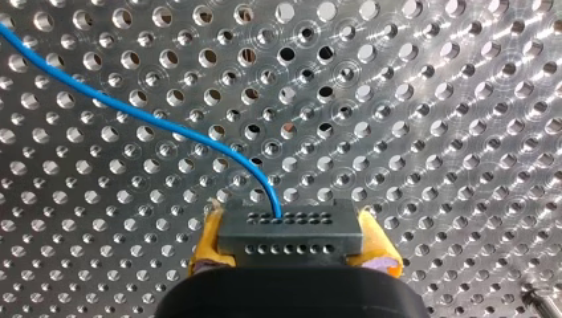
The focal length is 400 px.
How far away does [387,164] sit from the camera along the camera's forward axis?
226 mm

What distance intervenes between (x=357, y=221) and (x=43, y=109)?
0.191 metres

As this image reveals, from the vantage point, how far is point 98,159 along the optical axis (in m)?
0.232

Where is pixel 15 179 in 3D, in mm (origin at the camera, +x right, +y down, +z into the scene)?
(-160, 6, 240)

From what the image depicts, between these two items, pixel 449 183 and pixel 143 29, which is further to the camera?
pixel 449 183

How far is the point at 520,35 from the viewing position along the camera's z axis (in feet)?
0.633

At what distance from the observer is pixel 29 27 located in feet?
0.659

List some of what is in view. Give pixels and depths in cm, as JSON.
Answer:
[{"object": "dark connector", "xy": [289, 232], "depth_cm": 11.2}, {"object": "perforated metal table", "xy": [430, 100], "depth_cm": 20.9}]

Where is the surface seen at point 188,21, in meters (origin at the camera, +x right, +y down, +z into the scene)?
(-0.046, -0.073, 0.197)

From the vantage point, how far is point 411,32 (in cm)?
19.5

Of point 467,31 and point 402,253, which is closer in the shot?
point 467,31

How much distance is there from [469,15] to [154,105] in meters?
0.165

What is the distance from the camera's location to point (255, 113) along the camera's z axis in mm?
216

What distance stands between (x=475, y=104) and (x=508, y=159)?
4.0cm

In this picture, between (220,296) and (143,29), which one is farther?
(143,29)

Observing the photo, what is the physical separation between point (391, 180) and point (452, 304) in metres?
0.104

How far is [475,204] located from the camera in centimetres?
23.4

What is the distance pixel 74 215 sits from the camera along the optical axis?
9.81 inches
